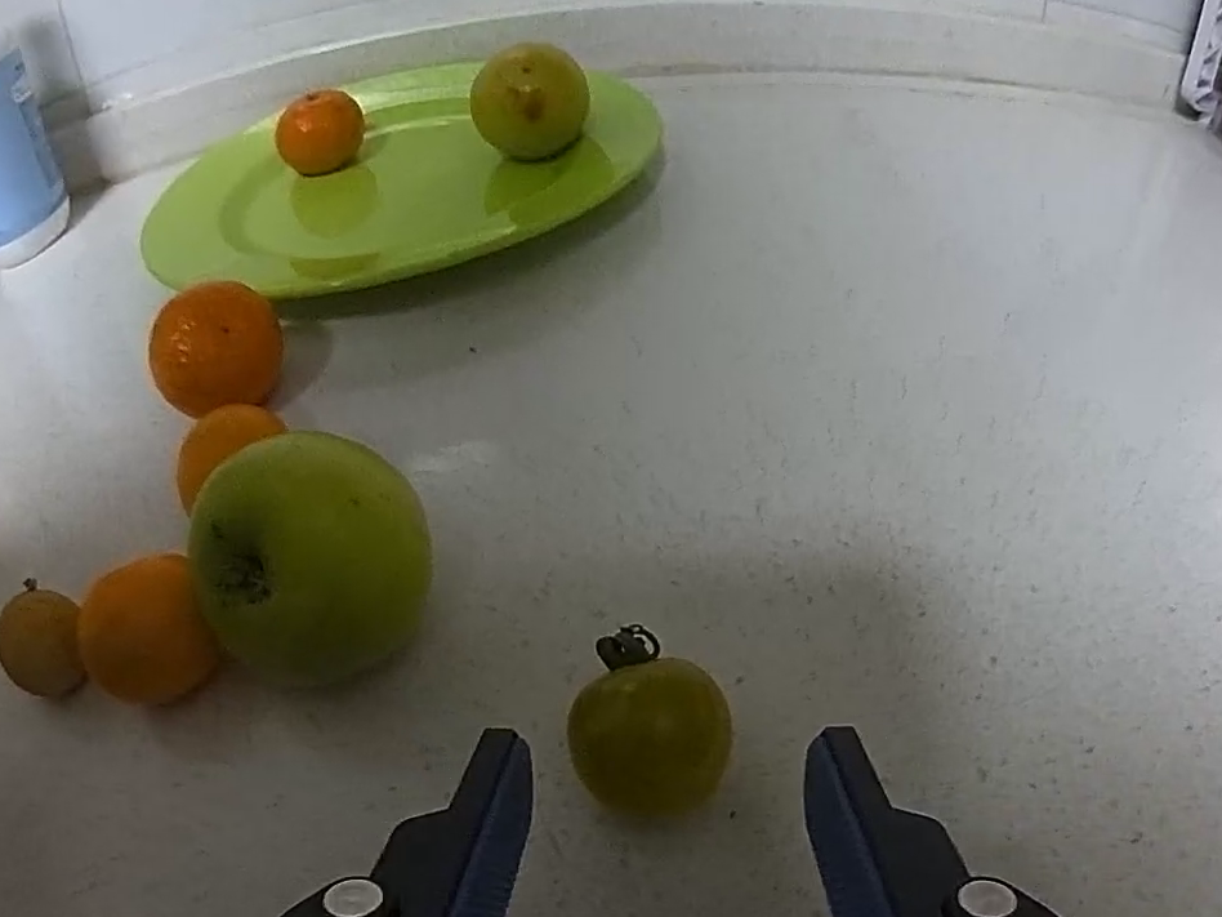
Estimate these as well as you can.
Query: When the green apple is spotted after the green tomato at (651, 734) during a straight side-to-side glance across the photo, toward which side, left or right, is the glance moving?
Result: Left
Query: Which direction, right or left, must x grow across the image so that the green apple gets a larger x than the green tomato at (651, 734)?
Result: Left
